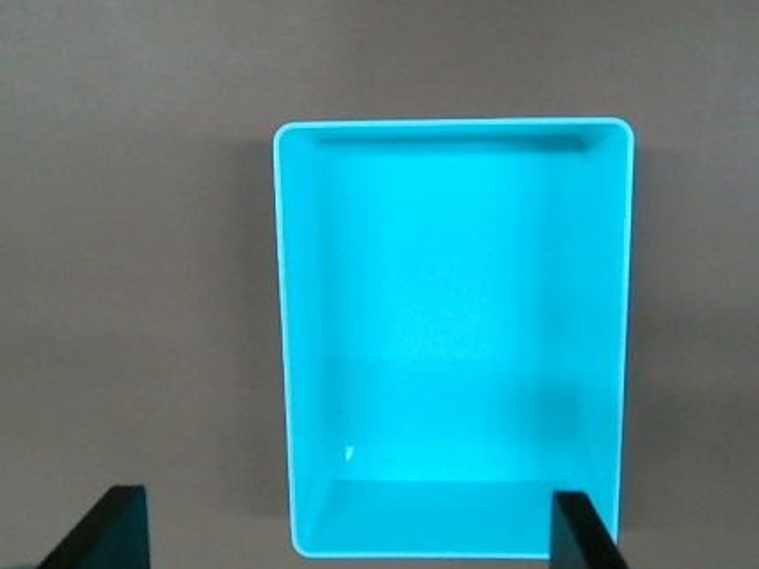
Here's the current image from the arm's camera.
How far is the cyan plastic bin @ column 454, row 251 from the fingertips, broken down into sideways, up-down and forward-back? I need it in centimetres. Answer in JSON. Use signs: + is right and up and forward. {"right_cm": 5.9, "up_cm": 1.6, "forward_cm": 40.8}
